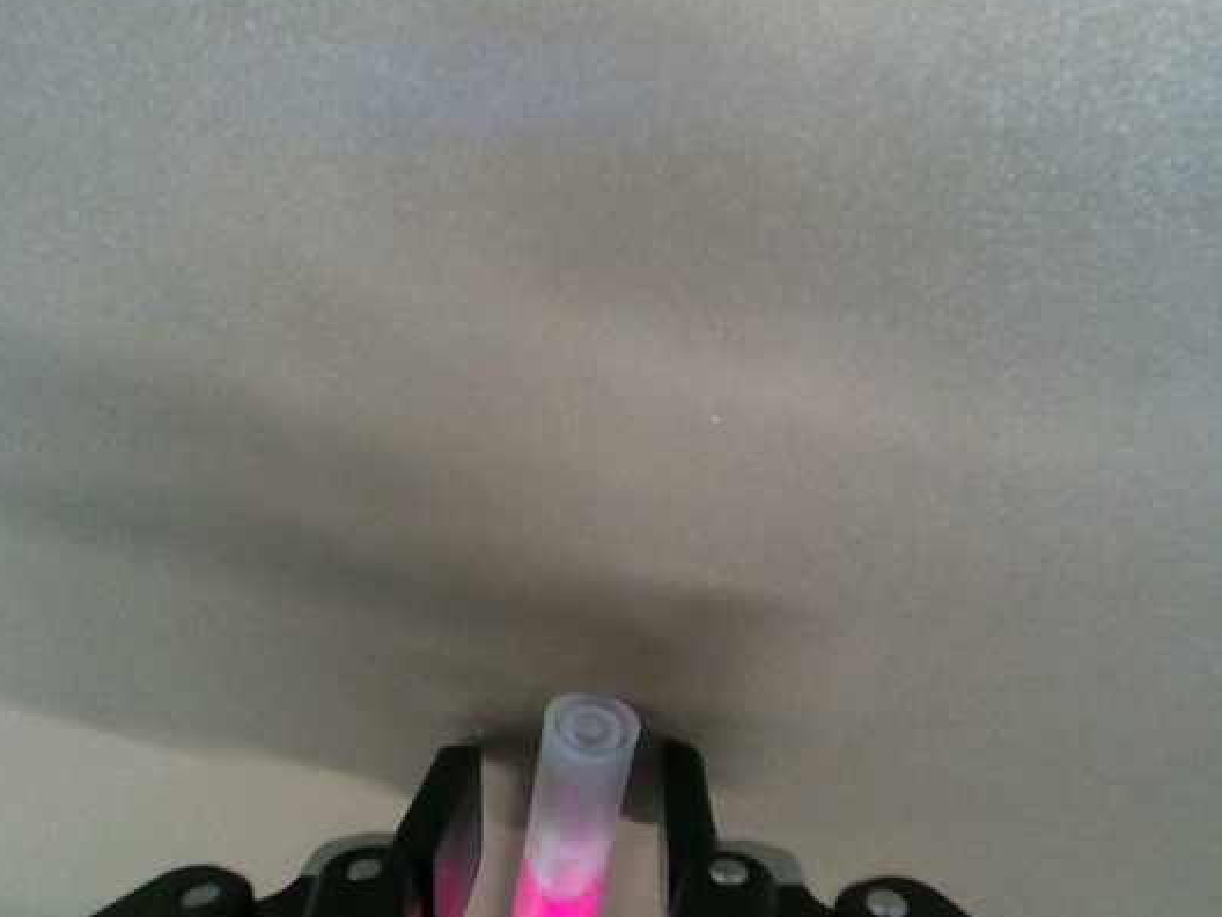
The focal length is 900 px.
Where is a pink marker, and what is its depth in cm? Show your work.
Position in the image: (586, 744)
Edge pixels: (522, 866), (602, 879)
Size in the image = √((602 − 522)² + (879 − 866)²) = 81 px
Physical size ≈ 1.4 cm
Depth = focal length × physical size ÷ size in the image = 900 × 1.4 ÷ 81 = 15.6 cm
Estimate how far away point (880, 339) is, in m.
0.114
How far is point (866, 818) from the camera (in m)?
0.156
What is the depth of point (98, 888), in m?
0.187
